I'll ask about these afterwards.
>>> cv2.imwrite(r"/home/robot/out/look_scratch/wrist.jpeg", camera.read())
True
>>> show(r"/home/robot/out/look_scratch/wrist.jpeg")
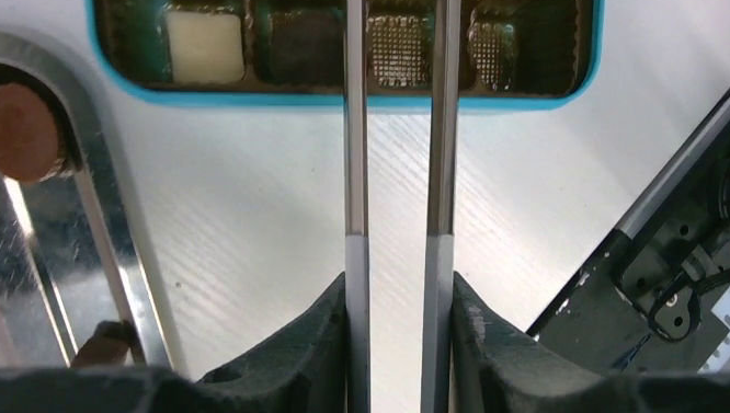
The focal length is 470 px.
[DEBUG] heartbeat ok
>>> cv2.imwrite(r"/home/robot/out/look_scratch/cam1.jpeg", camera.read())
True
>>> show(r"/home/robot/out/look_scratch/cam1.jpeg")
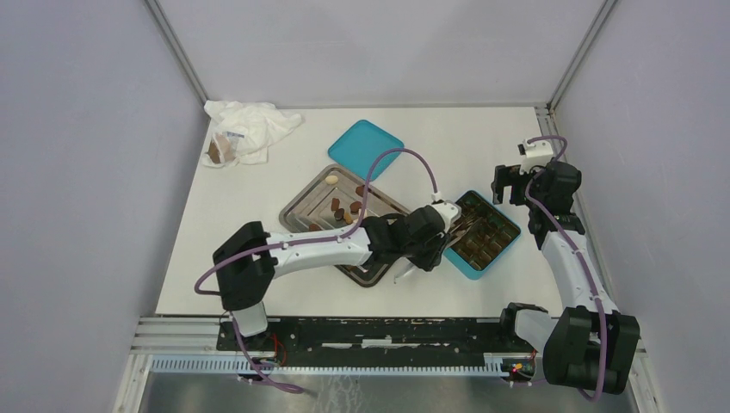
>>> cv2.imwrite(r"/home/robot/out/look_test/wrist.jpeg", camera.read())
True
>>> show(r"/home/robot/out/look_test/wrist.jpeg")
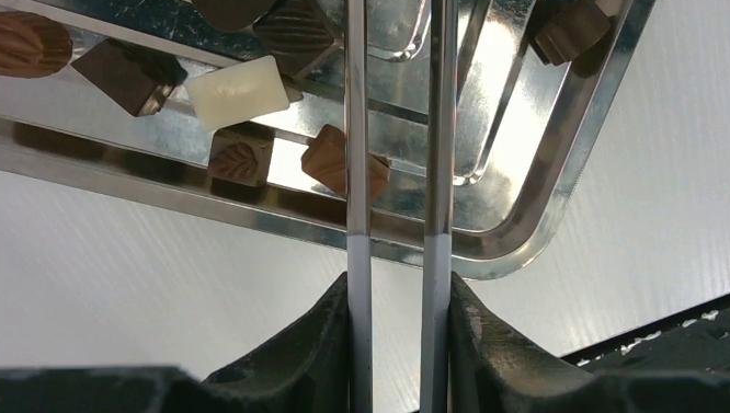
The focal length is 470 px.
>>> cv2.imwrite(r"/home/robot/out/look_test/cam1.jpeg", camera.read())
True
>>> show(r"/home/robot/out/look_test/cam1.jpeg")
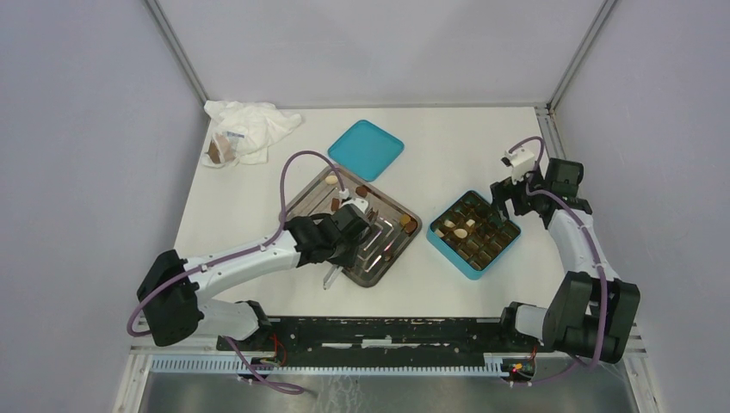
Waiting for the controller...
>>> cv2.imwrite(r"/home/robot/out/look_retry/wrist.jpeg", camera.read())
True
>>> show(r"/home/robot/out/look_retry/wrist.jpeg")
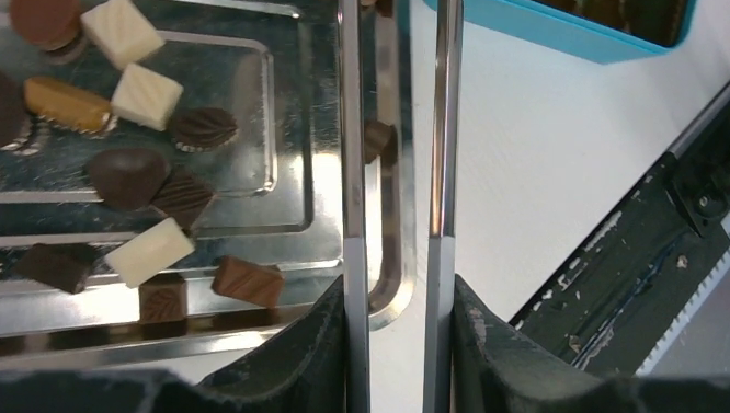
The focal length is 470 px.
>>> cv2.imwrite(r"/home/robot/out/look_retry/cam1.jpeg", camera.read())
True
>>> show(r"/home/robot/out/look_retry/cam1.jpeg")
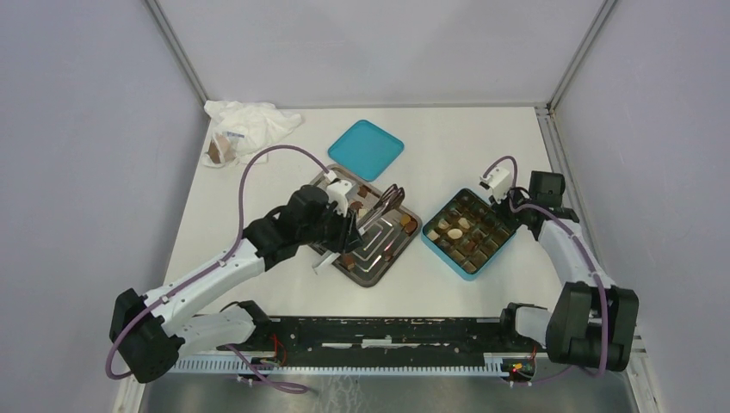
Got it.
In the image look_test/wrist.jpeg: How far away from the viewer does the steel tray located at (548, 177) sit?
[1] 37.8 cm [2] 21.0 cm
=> [2]
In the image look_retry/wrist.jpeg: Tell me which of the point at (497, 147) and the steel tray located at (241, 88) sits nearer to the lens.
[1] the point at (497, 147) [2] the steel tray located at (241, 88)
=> [2]
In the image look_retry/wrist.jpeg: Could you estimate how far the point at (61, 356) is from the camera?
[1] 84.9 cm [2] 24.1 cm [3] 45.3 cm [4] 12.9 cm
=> [2]
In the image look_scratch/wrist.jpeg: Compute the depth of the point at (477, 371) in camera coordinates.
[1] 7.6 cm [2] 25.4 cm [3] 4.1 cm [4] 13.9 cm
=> [1]
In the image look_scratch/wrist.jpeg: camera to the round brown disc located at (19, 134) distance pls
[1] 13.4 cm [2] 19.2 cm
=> [2]
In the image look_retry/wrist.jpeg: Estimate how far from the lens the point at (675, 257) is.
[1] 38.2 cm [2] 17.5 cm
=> [1]
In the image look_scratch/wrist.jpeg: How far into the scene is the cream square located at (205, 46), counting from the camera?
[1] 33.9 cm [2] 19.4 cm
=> [2]
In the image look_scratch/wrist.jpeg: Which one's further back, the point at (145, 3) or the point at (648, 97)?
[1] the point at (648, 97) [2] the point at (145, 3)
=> [1]
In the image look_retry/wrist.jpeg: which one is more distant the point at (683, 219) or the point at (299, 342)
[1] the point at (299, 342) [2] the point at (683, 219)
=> [2]
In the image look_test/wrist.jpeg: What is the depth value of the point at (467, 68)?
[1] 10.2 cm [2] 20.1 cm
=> [2]
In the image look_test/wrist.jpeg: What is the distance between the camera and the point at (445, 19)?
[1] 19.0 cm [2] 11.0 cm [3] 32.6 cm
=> [2]
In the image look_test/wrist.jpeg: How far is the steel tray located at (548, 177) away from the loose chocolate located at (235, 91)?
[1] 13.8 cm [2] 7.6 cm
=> [1]
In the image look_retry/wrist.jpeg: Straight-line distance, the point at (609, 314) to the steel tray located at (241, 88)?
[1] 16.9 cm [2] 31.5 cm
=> [2]
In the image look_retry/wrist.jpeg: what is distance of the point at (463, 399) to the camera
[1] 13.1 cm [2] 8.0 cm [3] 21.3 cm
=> [2]
